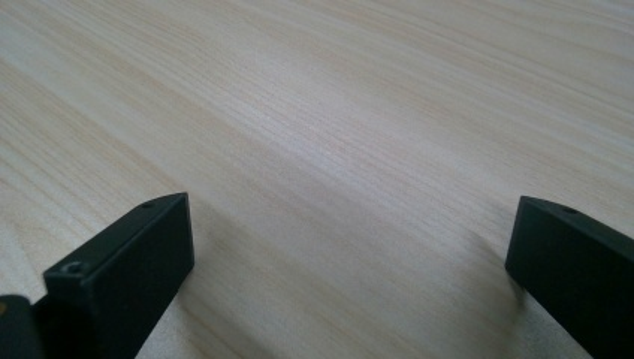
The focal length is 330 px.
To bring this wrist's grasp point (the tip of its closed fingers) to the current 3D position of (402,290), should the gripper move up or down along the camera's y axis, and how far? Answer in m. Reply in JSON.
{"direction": "down", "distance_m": 0.026}

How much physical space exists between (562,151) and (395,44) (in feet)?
0.250

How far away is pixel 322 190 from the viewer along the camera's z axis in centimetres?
10.8

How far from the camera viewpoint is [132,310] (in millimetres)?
61

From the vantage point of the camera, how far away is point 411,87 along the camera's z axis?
12.8 cm

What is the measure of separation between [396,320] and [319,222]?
0.118ft

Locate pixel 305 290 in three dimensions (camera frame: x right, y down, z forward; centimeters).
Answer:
(-0.3, 3.2, 9.4)

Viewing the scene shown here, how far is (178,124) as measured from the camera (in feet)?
0.395

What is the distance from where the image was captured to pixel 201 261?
98 mm

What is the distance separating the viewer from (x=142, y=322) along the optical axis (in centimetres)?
6.5

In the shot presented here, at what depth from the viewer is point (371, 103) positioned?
0.124m

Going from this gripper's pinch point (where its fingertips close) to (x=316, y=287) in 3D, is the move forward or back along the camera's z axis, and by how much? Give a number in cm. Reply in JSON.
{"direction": "back", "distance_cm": 1.8}

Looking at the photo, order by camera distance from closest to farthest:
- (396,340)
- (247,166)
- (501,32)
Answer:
(396,340)
(247,166)
(501,32)

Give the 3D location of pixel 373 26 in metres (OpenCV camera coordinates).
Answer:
(0.025, -0.068, 0.144)

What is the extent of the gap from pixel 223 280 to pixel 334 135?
0.061m

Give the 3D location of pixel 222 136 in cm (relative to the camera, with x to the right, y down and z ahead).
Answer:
(-3.4, -1.5, 11.8)

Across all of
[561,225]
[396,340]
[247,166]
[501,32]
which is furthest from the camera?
[501,32]

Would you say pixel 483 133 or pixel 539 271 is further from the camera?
pixel 483 133

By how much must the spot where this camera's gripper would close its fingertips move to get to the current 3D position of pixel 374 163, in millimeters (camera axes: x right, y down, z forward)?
(11, -12, 0)

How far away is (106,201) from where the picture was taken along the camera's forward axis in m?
0.107

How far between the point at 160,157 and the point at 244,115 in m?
0.033

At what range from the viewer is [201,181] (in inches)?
4.32

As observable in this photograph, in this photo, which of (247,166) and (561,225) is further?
(247,166)

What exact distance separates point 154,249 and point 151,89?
85mm

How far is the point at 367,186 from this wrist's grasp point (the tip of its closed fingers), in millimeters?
10

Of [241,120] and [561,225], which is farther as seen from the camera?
[241,120]

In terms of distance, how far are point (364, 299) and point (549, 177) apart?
0.250 ft
